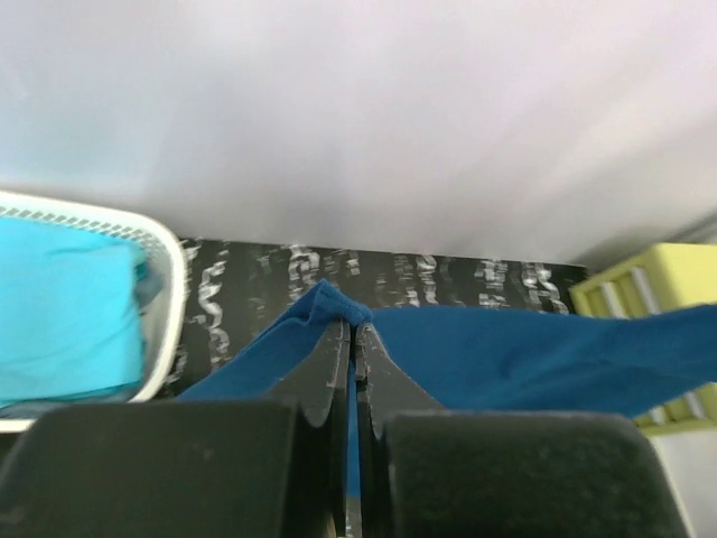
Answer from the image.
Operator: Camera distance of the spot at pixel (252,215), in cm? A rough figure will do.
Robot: 58 cm.
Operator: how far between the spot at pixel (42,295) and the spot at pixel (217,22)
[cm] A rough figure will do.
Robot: 34 cm.
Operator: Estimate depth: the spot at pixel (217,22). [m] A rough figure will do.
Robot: 0.33 m.
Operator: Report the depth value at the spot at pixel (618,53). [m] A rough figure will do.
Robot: 0.40 m.
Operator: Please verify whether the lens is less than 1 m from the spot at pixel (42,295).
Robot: Yes.
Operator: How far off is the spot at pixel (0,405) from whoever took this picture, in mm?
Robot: 403 mm.
